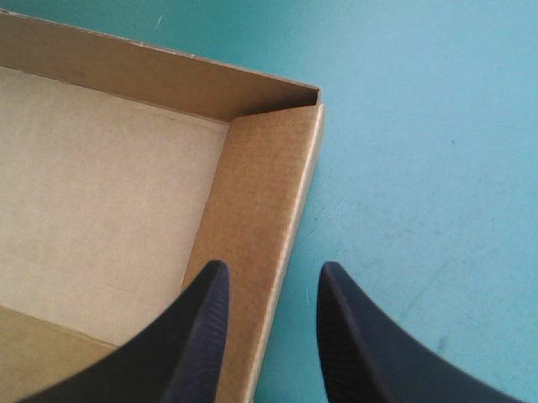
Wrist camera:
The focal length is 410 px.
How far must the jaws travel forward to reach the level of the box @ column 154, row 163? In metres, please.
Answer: 0.194 metres
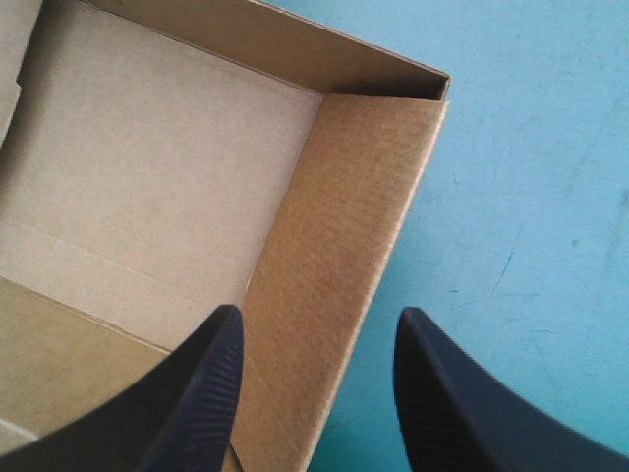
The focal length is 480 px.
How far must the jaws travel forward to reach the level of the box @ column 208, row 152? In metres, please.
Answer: 0.179 metres
